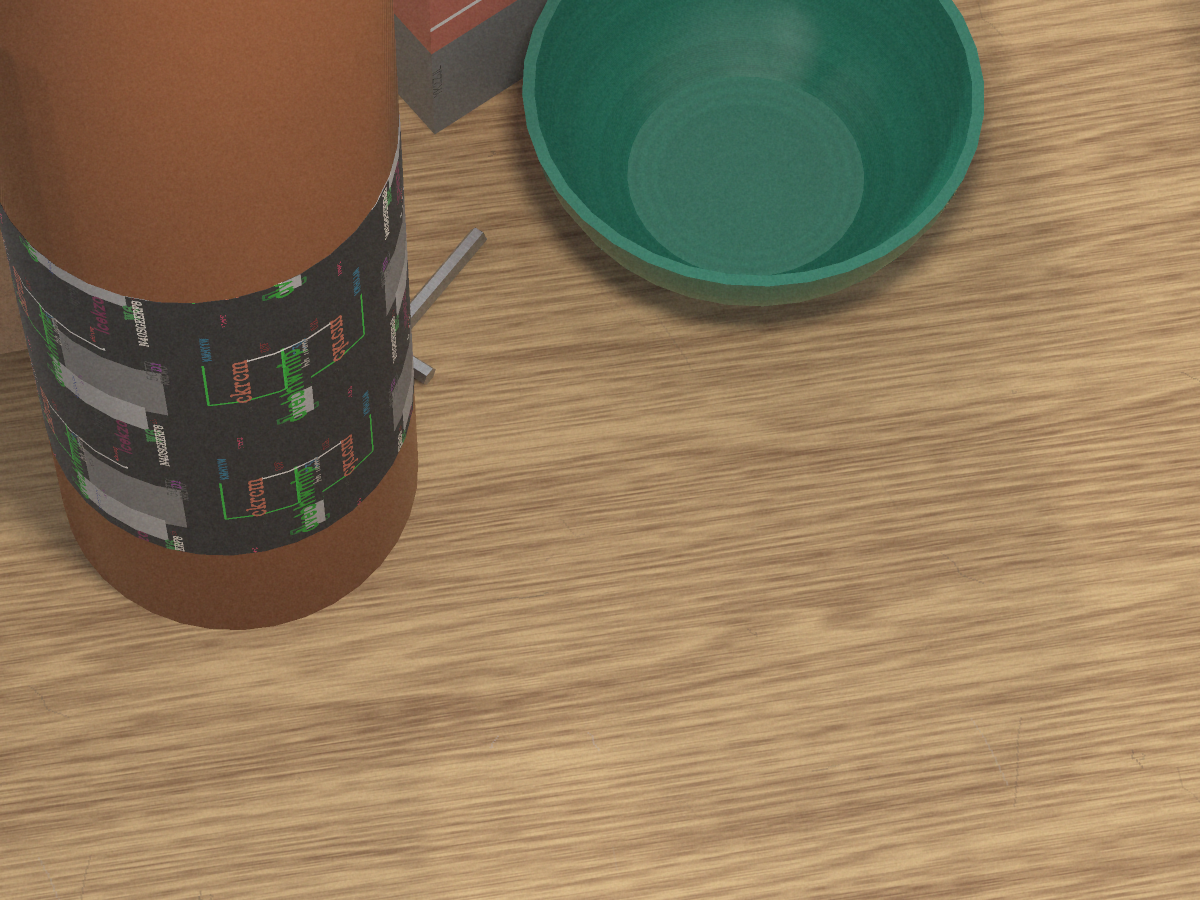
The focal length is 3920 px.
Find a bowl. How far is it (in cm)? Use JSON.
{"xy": [753, 135], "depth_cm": 101.2}
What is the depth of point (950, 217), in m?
1.005
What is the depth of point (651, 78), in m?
1.013
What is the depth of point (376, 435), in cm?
90.1
